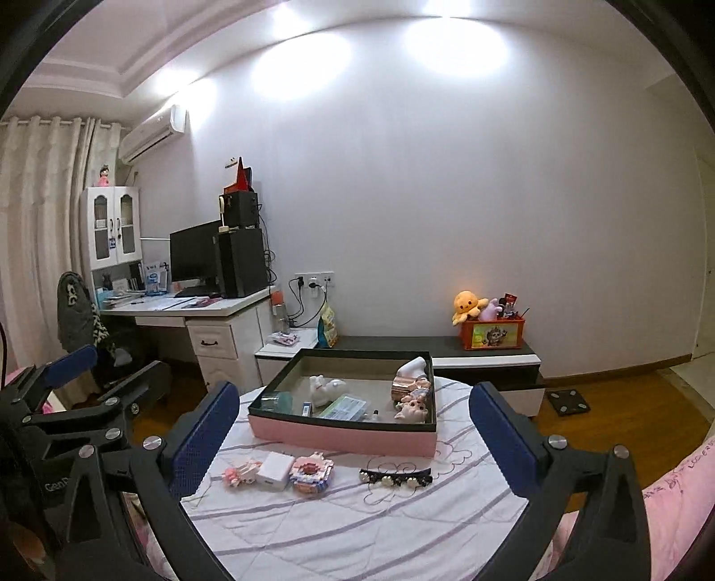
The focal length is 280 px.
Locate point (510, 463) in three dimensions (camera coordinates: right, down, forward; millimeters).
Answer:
(51, 51, 67)

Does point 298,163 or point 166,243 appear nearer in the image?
point 298,163

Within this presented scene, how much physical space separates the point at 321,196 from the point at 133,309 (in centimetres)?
141.8

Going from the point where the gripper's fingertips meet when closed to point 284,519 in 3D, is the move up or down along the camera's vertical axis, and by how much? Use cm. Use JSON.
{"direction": "down", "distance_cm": 20.3}

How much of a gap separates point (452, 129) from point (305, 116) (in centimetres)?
85.9

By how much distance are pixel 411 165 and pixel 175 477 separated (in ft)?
5.053

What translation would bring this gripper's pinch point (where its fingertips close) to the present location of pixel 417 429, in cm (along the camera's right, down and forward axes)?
(8.1, 12.0, 18.9)

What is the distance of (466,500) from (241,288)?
136.7 centimetres

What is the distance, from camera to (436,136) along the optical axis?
4.074ft

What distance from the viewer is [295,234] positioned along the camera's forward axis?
155.0cm

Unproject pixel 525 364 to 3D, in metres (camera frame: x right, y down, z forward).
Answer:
(0.804, 0.268, 1.077)

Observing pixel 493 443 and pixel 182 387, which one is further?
pixel 182 387

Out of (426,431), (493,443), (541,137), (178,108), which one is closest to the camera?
(493,443)

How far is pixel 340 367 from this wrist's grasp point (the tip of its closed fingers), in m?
0.445

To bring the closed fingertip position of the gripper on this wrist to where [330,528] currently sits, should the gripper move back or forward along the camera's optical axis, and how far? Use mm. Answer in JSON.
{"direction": "forward", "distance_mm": 95}

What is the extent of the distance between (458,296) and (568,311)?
77.4cm

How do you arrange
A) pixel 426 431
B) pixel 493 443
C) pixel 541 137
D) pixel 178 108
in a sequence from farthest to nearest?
pixel 178 108 > pixel 541 137 > pixel 426 431 > pixel 493 443

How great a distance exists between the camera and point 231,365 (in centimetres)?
124.3

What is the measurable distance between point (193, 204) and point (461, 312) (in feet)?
6.259

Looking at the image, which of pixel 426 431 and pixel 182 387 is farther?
pixel 182 387

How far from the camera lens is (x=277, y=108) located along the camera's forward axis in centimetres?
137.6

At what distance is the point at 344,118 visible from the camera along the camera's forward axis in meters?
1.318

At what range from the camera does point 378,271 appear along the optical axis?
149.9cm

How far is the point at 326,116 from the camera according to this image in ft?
4.383

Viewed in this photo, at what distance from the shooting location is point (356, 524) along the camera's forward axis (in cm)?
22.8

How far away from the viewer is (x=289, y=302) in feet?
5.434

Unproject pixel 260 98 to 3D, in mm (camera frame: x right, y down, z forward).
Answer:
(-606, -1382, 1375)
